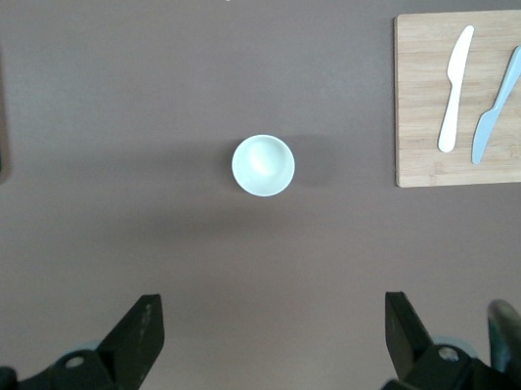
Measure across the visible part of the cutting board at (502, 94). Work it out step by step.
Physical size: about 23.8 cm
Endpoints: (499, 11), (506, 182)
Size in the image = sqrt((506 - 499)^2 + (182 - 11)^2) = 171 px
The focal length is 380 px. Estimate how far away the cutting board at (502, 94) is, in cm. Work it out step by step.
Depth = focal length * physical size / size in the image = 380 * 23.8 / 171 = 52.9 cm
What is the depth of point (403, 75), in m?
0.52
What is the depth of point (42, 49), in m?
0.52
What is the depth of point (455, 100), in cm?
52.1
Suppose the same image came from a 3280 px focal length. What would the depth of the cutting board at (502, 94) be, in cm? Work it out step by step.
Depth = focal length * physical size / size in the image = 3280 * 23.8 / 171 = 456.5 cm
